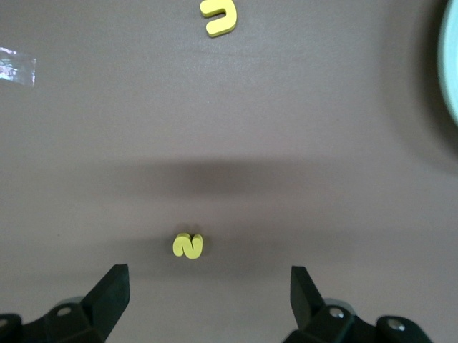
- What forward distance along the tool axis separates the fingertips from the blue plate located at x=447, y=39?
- 34 mm more.
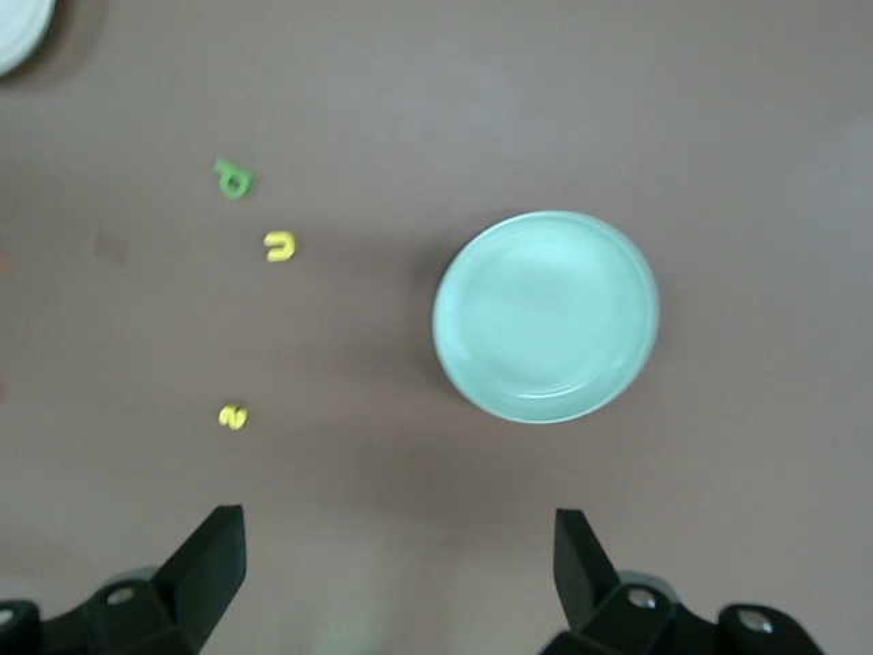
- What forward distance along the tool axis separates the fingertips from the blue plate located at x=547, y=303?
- 332 mm more.
